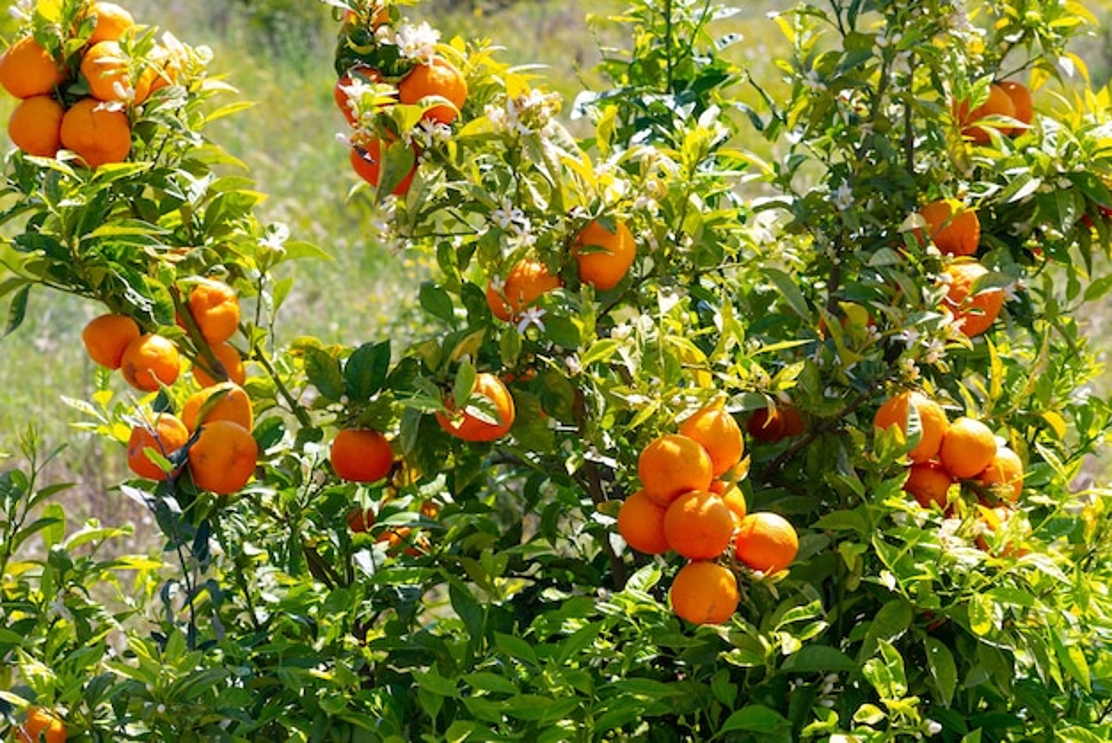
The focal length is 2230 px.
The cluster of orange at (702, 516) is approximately 0.2 metres in width.
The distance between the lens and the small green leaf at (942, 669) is 2.1 metres.
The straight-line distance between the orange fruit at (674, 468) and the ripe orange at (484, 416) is 0.2 metres.
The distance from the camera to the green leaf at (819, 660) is 2.1 metres.
